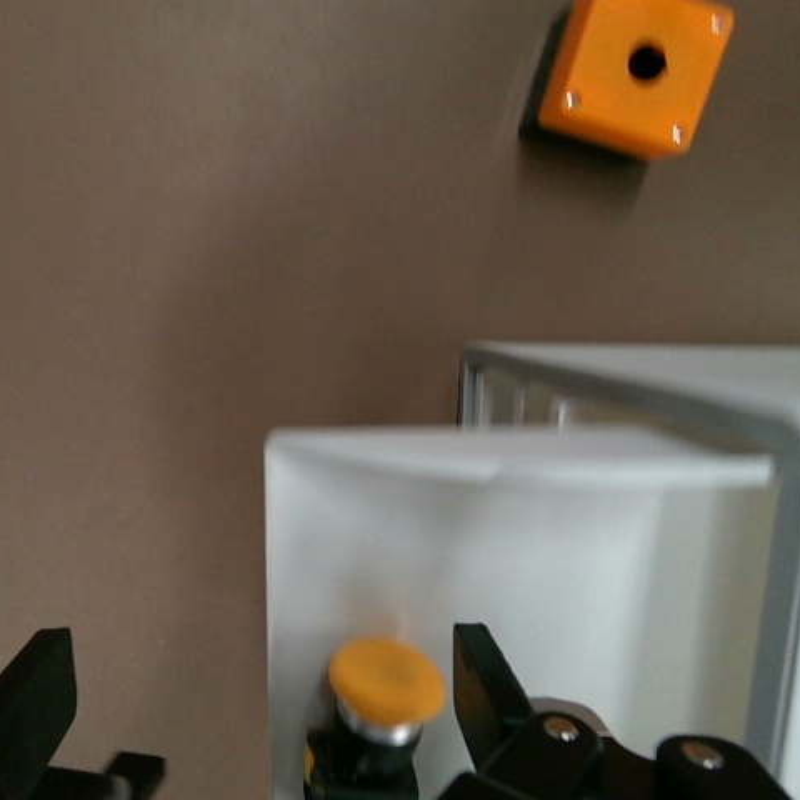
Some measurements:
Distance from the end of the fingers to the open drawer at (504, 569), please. ~9.9 centimeters
